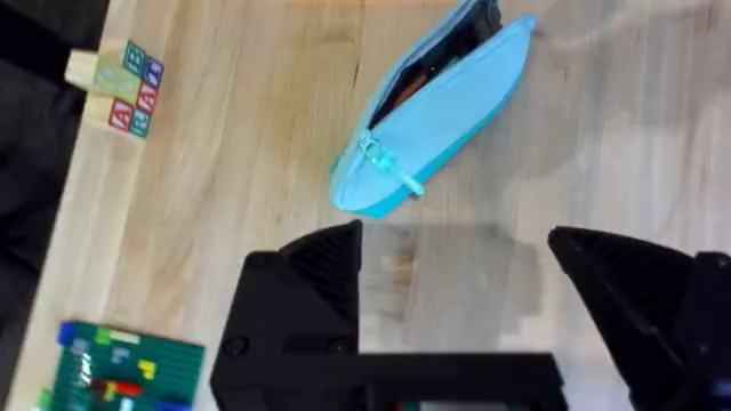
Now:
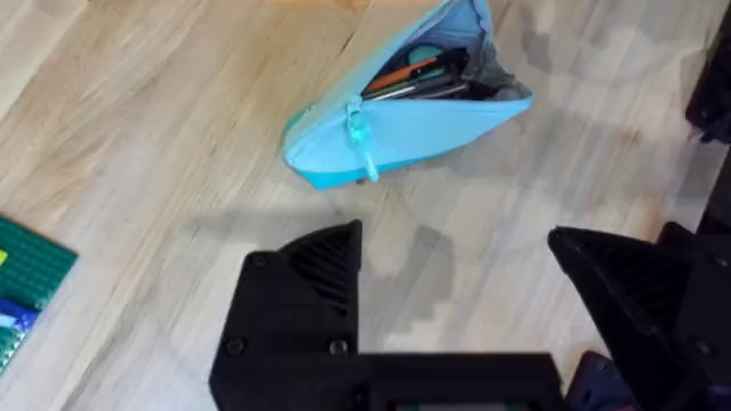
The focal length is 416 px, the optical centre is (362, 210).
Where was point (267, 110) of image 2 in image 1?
[309, 165]
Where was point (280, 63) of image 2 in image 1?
[305, 119]
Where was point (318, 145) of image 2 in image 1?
[358, 182]
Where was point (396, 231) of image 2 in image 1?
[469, 230]
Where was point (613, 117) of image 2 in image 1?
[673, 13]
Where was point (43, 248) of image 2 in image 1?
[179, 350]
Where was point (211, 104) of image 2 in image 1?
[262, 180]
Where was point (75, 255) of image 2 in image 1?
[202, 347]
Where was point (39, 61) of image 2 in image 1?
[128, 201]
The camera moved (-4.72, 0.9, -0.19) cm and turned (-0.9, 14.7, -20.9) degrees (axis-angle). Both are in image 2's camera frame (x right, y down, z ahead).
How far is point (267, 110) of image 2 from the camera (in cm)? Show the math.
In image 1: (309, 165)
Lens distortion: small
Without the rotation = (309, 165) rotated by (0.9, -14.7, 20.9) degrees = (219, 118)
Shift in x = 219 − 267 = -48 px
Pixels from centre = 219 − 362 = -143 px
Depth = (focal length × move right − pixels from centre × move ahead) / shift = (416 × (-4.72) − (-143) × (-0.19)) / (-48) = (-1963.52 − 27.17) / (-48) = -1990.69 / (-48) = 41.5 cm
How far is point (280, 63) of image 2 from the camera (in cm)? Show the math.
In image 1: (305, 119)
Lens distortion: small
Without the rotation = (305, 119) rotated by (0.9, -14.7, 20.9) degrees = (233, 71)
Shift in x = 233 − 280 = -47 px
Pixels from centre = 233 − 362 = -129 px
Depth = (focal length × move right − pixels from centre × move ahead) / shift = (416 × (-4.72) − (-129) × (-0.19)) / (-47) = (-1963.52 − 24.51) / (-47) = -1988.03 / (-47) = 42.3 cm
